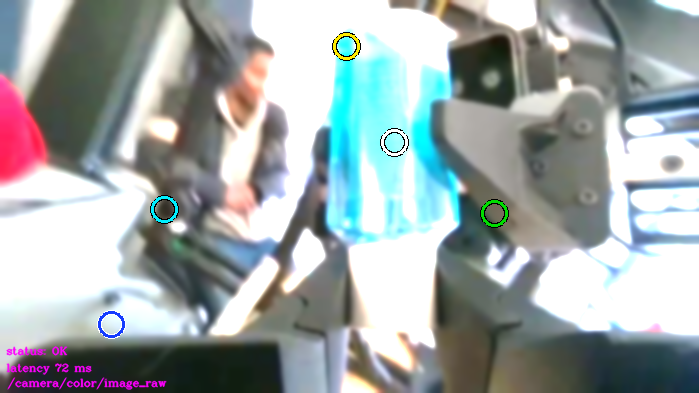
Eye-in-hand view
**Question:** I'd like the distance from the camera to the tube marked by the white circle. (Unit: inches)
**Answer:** 4 inches

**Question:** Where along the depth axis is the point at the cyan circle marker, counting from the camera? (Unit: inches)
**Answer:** 26 inches

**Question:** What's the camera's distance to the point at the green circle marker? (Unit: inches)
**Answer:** 4 inches

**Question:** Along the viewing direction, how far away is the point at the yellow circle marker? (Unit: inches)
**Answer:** 4 inches

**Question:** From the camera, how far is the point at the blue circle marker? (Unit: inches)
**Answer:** 56 inches

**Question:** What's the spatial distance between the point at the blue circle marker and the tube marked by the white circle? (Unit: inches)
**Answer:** 69 inches

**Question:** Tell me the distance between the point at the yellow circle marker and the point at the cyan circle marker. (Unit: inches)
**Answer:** 26 inches

